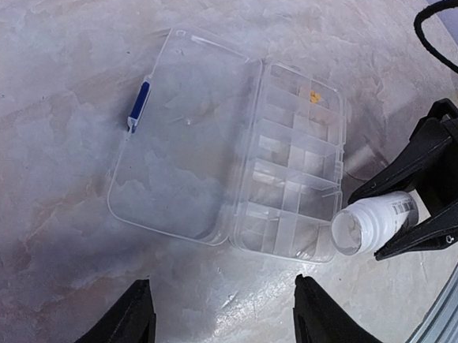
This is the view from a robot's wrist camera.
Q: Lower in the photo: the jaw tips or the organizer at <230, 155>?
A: The jaw tips are lower in the photo.
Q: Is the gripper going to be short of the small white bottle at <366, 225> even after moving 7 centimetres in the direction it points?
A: No
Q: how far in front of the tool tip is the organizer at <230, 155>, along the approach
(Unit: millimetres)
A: Approximately 91 millimetres.
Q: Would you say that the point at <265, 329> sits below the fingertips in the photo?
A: Yes.
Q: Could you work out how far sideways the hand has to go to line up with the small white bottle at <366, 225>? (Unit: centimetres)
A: It comes to 7.4 centimetres to the right.
